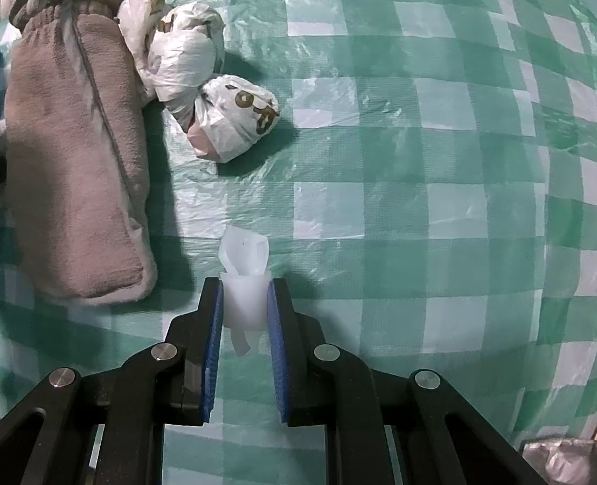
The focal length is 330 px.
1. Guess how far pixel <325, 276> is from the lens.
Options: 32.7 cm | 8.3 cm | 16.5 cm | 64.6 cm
16.5 cm
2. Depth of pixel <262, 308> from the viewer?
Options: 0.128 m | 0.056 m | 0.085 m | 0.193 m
0.128 m
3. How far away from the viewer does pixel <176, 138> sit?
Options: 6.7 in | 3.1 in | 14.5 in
6.7 in
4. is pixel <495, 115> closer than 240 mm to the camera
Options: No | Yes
Yes
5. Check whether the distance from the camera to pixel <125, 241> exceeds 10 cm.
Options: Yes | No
Yes
